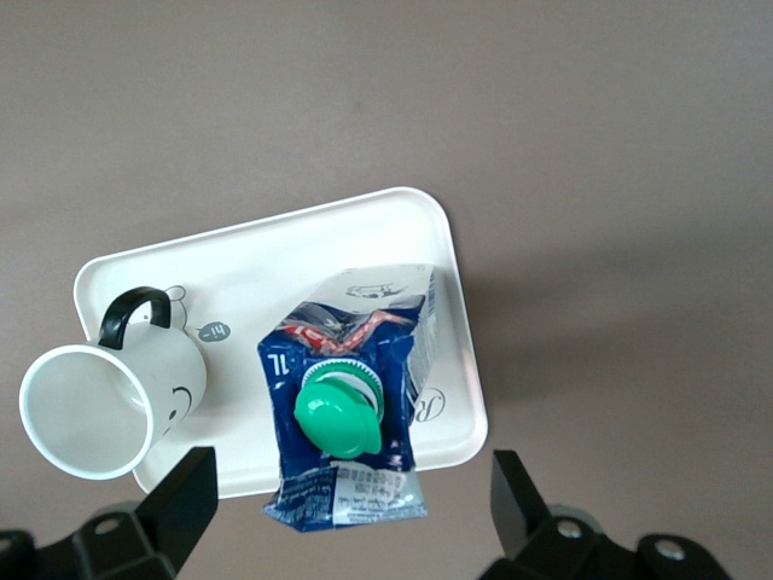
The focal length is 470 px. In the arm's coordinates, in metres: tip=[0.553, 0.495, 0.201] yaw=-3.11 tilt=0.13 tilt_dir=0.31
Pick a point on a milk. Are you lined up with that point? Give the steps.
Milk: at (348, 411)
Where the gripper would land: (359, 460)
Error right in the image ≈ -0.002 m
Error up in the image ≈ 0.019 m
Image right, in the arm's axes = (cos(yaw), sin(yaw)) = (cos(-3.11), sin(-3.11)) = (-1.000, -0.032)
Image up, in the arm's axes = (-sin(yaw), cos(yaw)) = (0.032, -1.000)
Move = error right × image right + error up × image up = -0.002 × (-1.000, -0.032) + 0.019 × (0.032, -1.000) = (0.003, -0.019) m
Goal = tip + move = (0.553, 0.495) + (0.003, -0.019) = (0.556, 0.476) m
Distance to move = √(0.003² + (-0.019)²) = 0.019 m
Lined up (within 0.02 m)? 0.019 < 0.02, so yes
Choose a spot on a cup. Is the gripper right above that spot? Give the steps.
Cup: at (103, 405)
Where the gripper would land: (359, 460)
Error right in the image ≈ -0.221 m
Error up in the image ≈ -0.049 m (measured parallel to the ground, though from here the point appears above the landing spot)
Image right, in the arm's axes = (cos(yaw), sin(yaw)) = (cos(-3.11), sin(-3.11)) = (-1.000, -0.032)
Image up, in the arm's axes = (-sin(yaw), cos(yaw)) = (0.032, -1.000)
Move = error right × image right + error up × image up = -0.221 × (-1.000, -0.032) + (-0.049) × (0.032, -1.000) = (0.219, 0.056) m
Goal = tip + move = (0.553, 0.495) + (0.219, 0.056) = (0.772, 0.551) m
Distance to move = √(0.219² + 0.056²) = 0.226 m
Lined up (within 0.02 m)? 0.226 ≥ 0.02, so no
